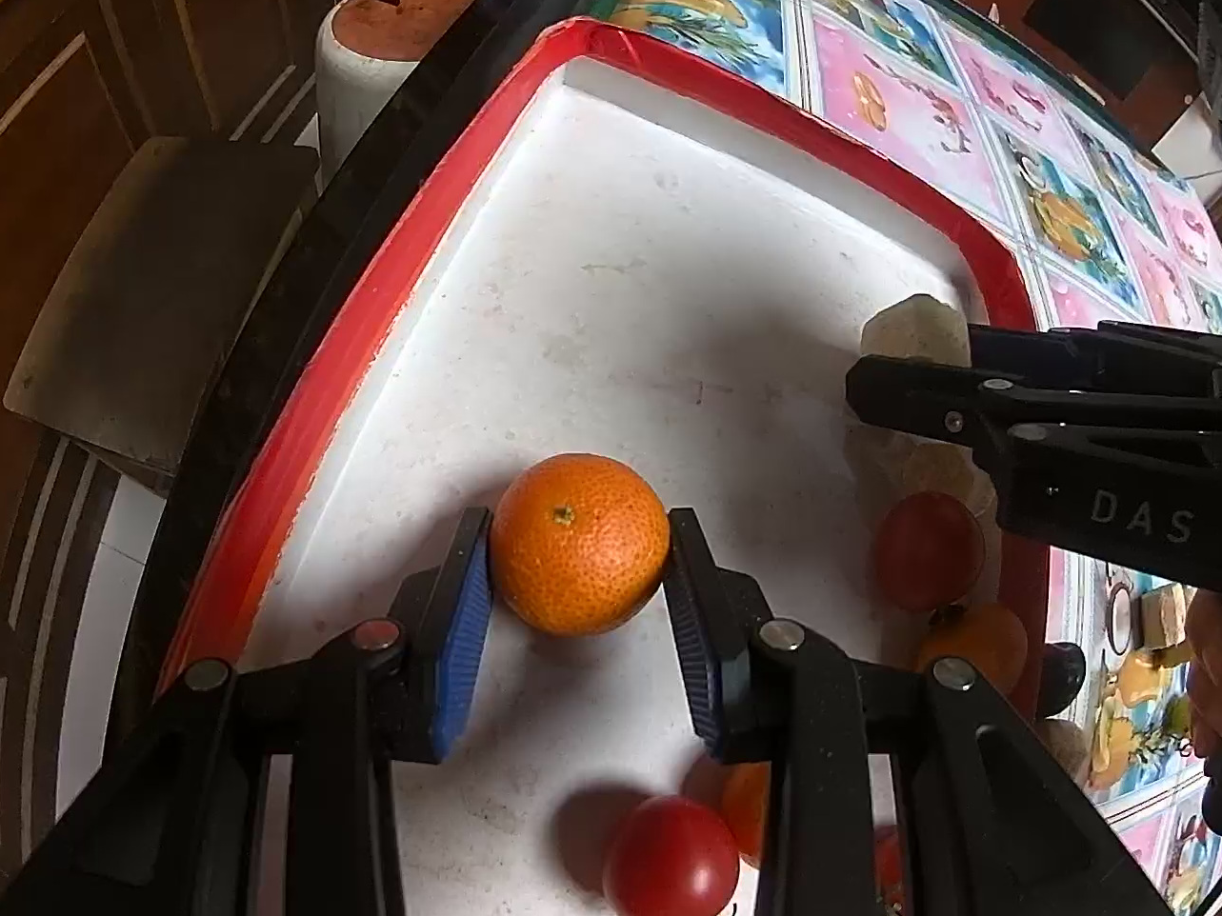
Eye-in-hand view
Ranking the tomato and the red-rimmed white foam tray by distance from the camera, which comes out farther? -> The red-rimmed white foam tray
Quick check: width of the round dimpled orange? Give it in cm. -> 3.4cm
how far between the round dimpled orange at (x=581, y=545) and the red-rimmed white foam tray at (x=492, y=260)
Give it in cm. -> 8.7cm
